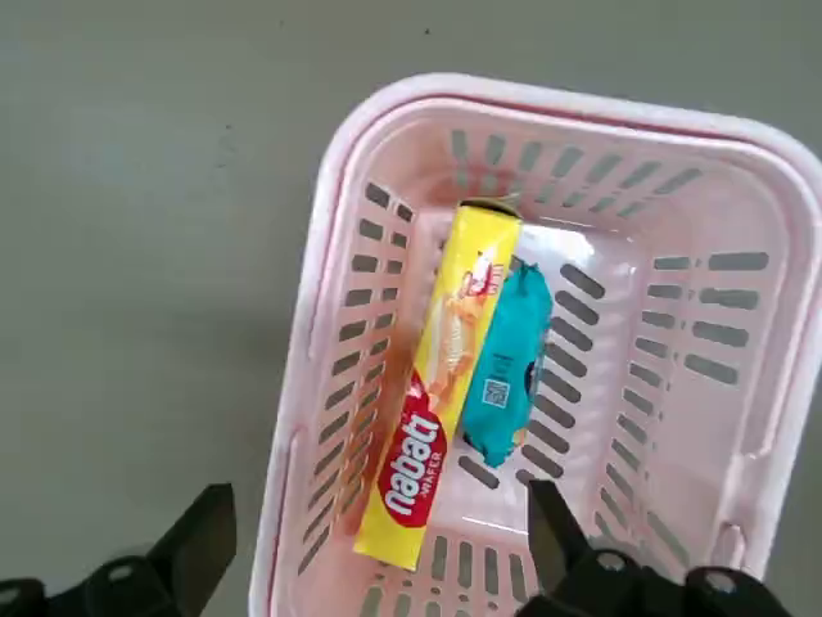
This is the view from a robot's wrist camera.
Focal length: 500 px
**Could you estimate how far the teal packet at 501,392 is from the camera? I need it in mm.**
298

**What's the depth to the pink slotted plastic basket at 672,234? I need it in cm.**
27.8

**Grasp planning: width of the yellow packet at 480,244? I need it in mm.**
29

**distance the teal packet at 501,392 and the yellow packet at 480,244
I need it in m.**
0.098

